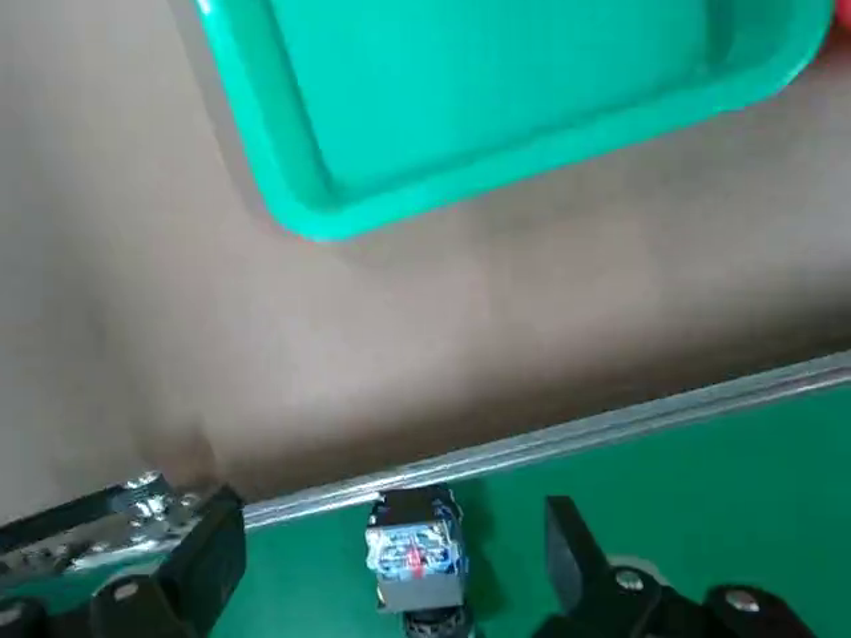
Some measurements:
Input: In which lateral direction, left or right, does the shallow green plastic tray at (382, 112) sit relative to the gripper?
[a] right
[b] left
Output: b
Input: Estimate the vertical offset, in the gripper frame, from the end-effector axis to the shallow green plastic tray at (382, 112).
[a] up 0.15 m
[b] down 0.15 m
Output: a
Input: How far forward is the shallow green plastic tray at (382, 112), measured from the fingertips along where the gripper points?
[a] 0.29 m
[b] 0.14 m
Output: b
